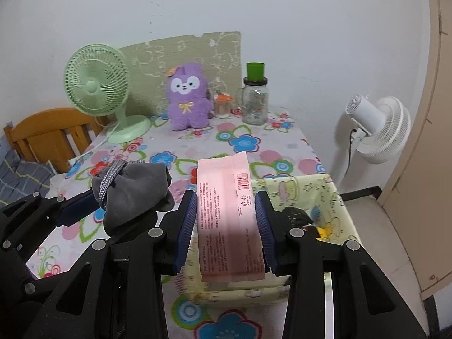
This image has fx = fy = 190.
[request] Let's figure out how wide the purple plush at pixel x=189, y=108 is. Reply in plain English.
[reply] Probably around 12.5 cm.
[request] What is the depth value of the green fan at pixel x=96, y=72? Reply in plain English.
[reply] Somewhere near 38.5 cm.
